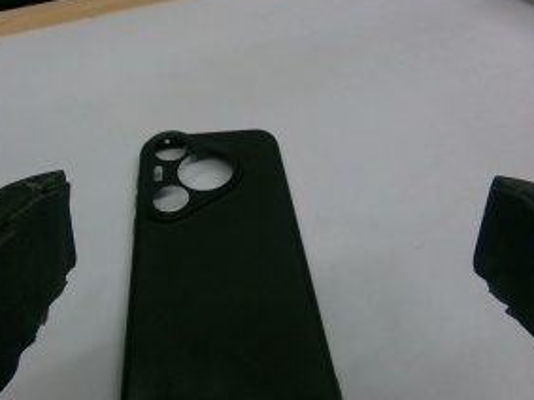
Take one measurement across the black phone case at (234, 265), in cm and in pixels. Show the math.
Physical size ≈ 7.6 cm
Endpoints: (133, 265), (306, 265)
Apparent size = 306 - 133 = 173 px
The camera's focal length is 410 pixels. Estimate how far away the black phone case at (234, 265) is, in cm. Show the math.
Depth = focal length · physical size / apparent size = 410 · 7.6 / 173 = 18.0 cm
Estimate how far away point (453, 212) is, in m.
0.211
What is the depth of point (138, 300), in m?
0.168
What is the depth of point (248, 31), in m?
0.338
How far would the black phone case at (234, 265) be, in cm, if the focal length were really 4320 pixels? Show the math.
Depth = focal length · physical size / apparent size = 4320 · 7.6 / 173 = 189.8 cm
